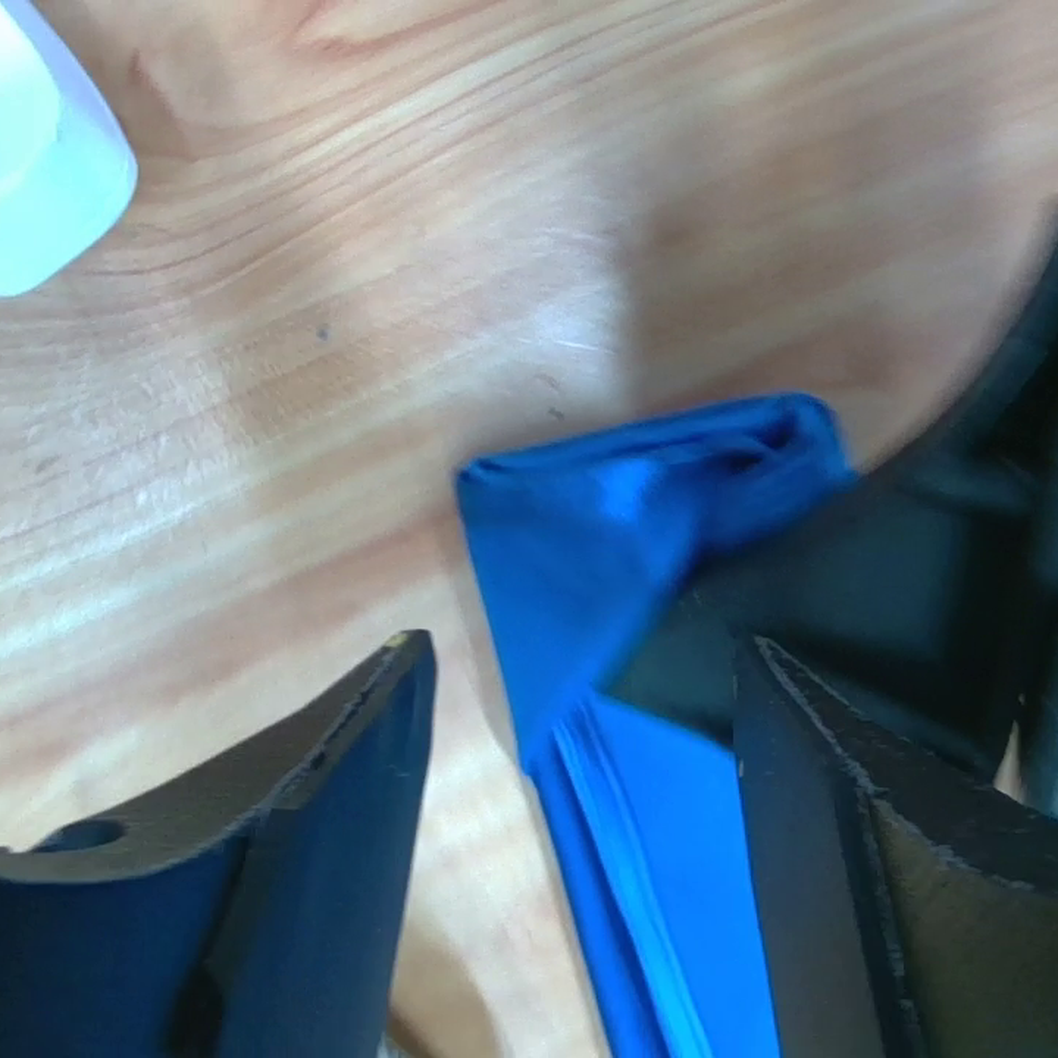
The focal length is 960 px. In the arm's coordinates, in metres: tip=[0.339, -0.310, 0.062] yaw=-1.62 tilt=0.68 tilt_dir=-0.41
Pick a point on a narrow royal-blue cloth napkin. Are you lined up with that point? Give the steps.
Narrow royal-blue cloth napkin: pixel (597, 512)
Where the gripper would land if it went straight down: (528, 584)
Gap right in the image: about 0.011 m
Gap up in the image: about 0.016 m
Image right, in the arm's axes = (cos(yaw), sin(yaw)) = (cos(-1.62), sin(-1.62)) = (-0.049, -0.999)
Image up, in the arm's axes = (-sin(yaw), cos(yaw)) = (0.999, -0.049)
Move = gap right * image right + gap up * image up = 0.011 * (-0.049, -0.999) + 0.016 * (0.999, -0.049) = (0.015, -0.012) m
Target = tip + move = (0.339, -0.310) + (0.015, -0.012) = (0.354, -0.322) m
Distance to move = sqrt(0.015^2 + (-0.012)^2) = 0.019 m
Lined up (within 0.02 m)? 0.019 < 0.02, so yes
